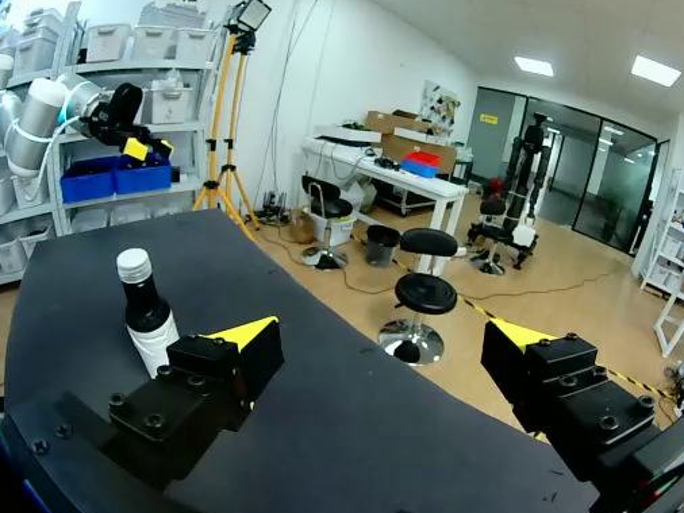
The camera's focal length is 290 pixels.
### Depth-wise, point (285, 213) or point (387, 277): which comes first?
Point (387, 277).

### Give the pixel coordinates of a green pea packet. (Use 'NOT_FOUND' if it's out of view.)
NOT_FOUND

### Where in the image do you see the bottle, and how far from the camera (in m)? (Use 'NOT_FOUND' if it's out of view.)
(149, 319), 0.26 meters

